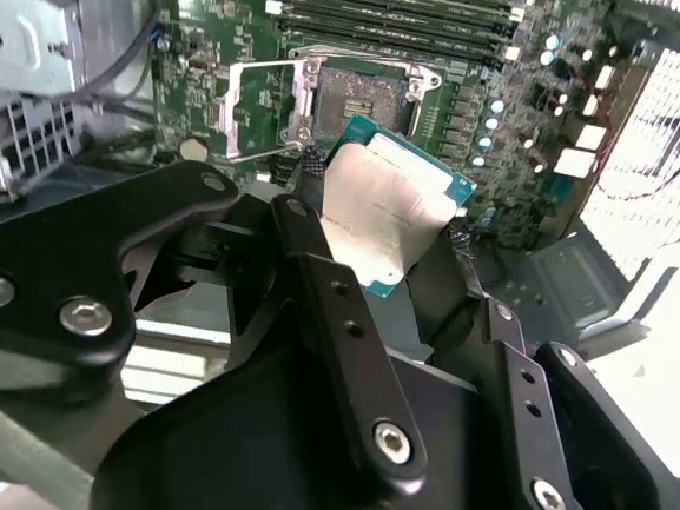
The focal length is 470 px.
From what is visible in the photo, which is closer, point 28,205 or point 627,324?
point 627,324

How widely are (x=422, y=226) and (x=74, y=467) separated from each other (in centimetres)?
11.5

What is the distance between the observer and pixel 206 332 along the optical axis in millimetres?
243

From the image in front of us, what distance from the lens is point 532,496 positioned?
6.5 cm

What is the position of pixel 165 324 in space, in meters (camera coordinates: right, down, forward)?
(-0.090, 0.036, 0.242)

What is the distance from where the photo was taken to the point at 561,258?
0.31 metres

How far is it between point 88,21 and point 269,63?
130 millimetres

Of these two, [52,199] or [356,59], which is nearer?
[356,59]

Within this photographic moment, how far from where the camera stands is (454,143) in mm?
333

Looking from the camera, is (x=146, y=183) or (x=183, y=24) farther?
(x=183, y=24)

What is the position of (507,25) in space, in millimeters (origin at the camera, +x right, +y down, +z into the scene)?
(103, -142, 284)

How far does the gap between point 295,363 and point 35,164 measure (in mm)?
312

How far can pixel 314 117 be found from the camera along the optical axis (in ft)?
1.06

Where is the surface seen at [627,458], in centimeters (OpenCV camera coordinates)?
(5.3, 3.8, 8.6)

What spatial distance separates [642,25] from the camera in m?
0.27

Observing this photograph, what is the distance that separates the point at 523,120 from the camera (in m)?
0.32

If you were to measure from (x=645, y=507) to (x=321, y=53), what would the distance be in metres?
0.29

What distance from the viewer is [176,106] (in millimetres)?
328

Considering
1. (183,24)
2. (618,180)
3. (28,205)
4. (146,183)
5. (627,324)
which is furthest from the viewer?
(618,180)

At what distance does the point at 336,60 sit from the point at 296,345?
0.874ft

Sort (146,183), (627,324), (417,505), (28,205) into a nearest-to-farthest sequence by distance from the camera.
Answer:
(417,505), (146,183), (627,324), (28,205)

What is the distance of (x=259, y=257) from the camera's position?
0.11m

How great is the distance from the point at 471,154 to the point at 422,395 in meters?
0.28
